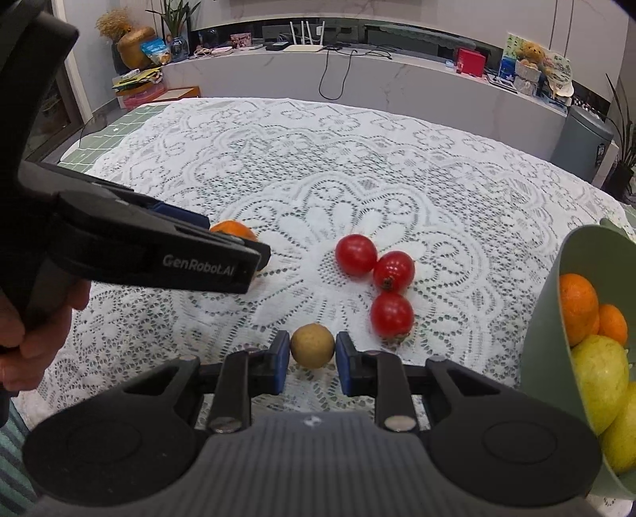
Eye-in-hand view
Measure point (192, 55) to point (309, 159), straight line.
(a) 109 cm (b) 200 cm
b
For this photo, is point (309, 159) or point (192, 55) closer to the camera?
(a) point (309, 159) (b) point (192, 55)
a
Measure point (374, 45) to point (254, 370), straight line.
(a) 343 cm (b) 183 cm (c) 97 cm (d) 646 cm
b
